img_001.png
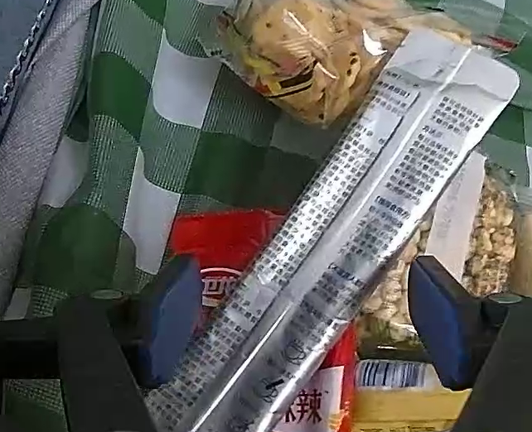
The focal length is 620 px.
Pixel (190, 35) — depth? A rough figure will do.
roughly 9 in
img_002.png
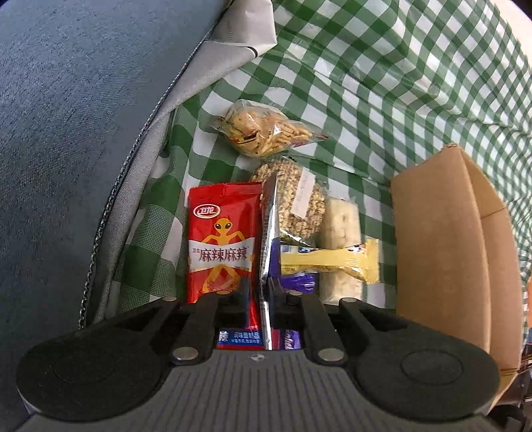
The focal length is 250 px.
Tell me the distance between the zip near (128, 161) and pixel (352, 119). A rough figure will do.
roughly 13 in
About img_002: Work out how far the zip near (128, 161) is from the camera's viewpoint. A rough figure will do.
roughly 7 in
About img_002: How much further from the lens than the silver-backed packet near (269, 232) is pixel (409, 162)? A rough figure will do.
roughly 10 in
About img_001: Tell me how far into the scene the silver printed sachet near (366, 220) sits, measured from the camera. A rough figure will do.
roughly 7 in
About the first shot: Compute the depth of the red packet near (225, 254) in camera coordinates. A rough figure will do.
roughly 8 in
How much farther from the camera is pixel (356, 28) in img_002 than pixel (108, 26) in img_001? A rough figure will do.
4 in
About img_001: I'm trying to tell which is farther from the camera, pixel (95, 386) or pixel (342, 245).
pixel (342, 245)
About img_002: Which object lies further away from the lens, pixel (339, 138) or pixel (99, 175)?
pixel (339, 138)
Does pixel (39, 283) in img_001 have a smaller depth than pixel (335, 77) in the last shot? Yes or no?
yes
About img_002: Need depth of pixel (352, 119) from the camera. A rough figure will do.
roughly 14 in
